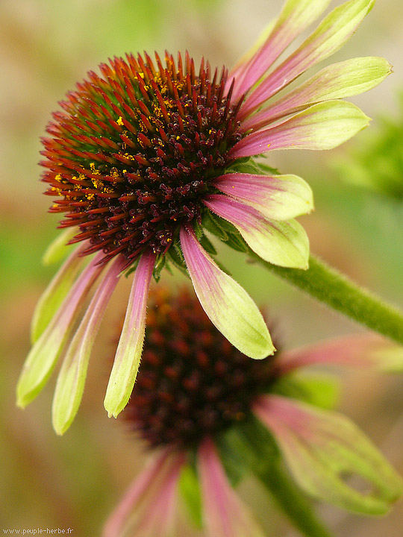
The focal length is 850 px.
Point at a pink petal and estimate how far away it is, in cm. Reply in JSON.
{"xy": [130, 340], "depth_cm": 12.5}
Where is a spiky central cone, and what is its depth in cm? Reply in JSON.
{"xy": [138, 152], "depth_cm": 13.4}
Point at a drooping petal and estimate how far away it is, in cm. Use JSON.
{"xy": [82, 352], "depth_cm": 13.2}
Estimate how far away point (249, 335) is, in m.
0.115
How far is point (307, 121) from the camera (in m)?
0.120
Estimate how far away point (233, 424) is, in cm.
16.4
